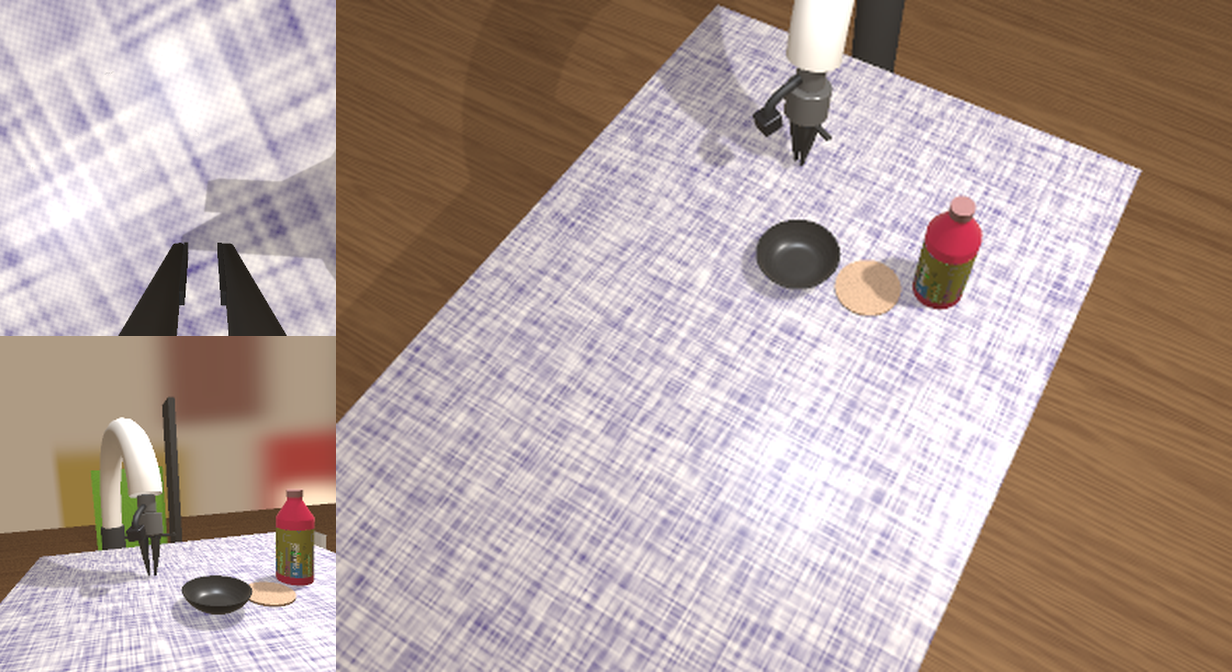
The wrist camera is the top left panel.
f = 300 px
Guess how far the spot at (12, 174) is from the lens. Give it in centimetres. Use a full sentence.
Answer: From the viewpoint of this photo, the spot at (12, 174) is 10.9 centimetres away.
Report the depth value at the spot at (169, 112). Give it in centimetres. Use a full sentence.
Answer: The estimated depth of the spot at (169, 112) from the camera is 9.4 centimetres.
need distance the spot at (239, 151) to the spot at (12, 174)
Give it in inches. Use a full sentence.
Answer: The vector from the spot at (239, 151) to the spot at (12, 174) has a length of 3.0 inches.
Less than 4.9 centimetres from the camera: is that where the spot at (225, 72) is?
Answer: no
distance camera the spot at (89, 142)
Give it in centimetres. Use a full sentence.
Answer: From the lens, the spot at (89, 142) is about 10.1 centimetres away.
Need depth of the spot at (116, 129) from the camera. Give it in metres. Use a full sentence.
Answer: The distance from the camera to the spot at (116, 129) is 0.099 metres.
